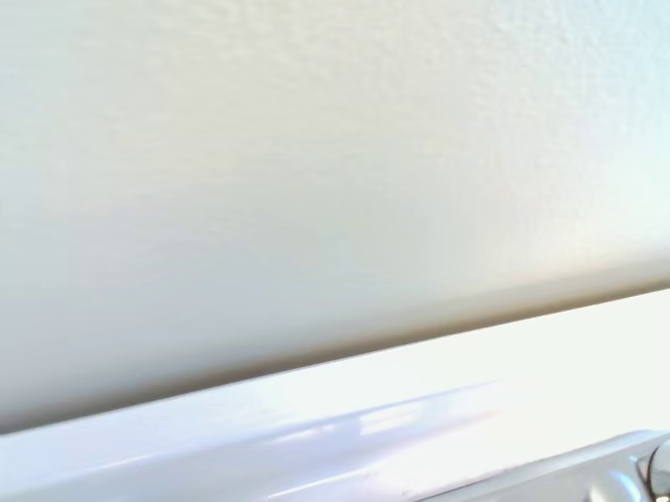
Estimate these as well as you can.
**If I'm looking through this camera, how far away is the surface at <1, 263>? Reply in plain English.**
The surface at <1, 263> sits 14.9 cm from the camera.

